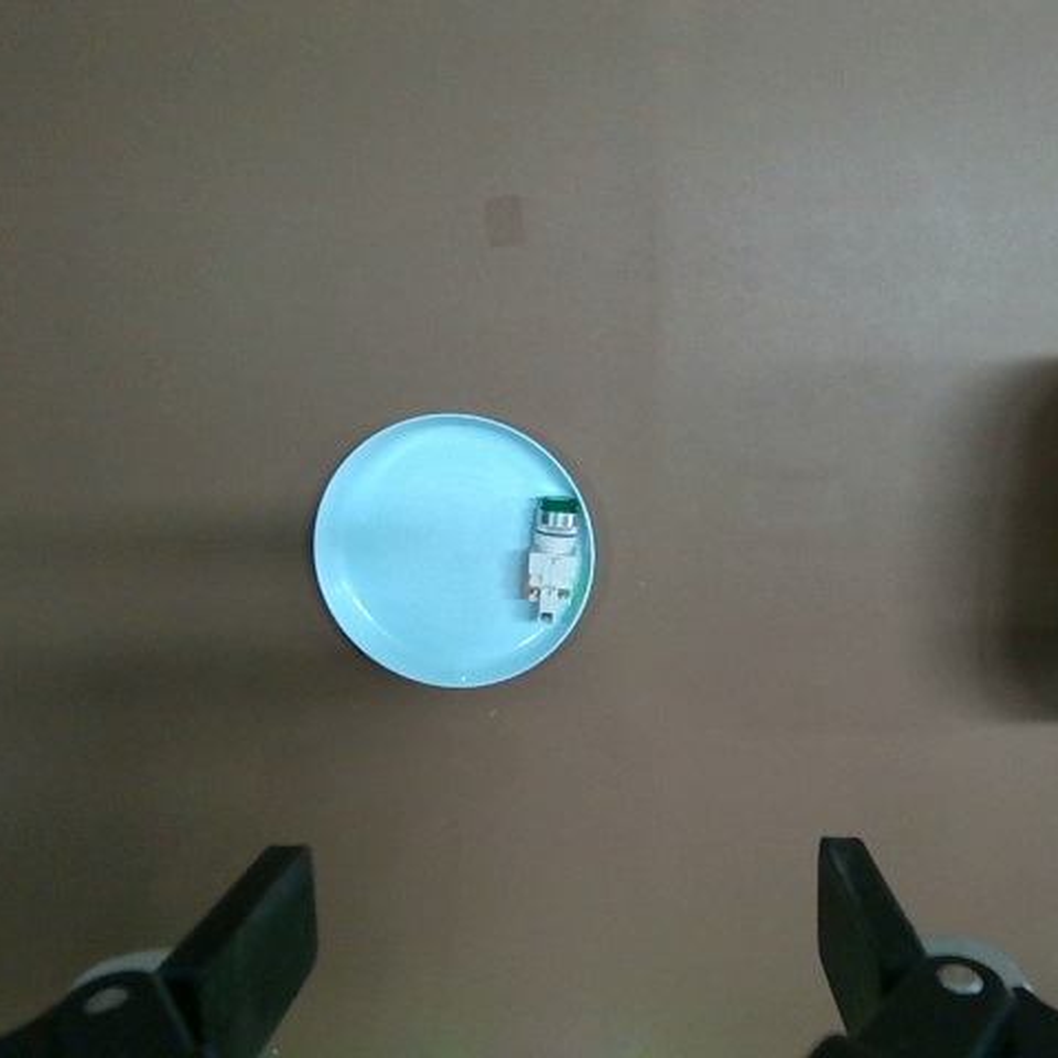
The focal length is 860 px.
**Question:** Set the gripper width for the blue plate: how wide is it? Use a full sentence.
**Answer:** The estimated width of the blue plate is 18.6 cm.

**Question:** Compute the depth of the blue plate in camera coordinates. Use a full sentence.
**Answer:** From the viewpoint of this photo, the blue plate is 57.6 cm away.

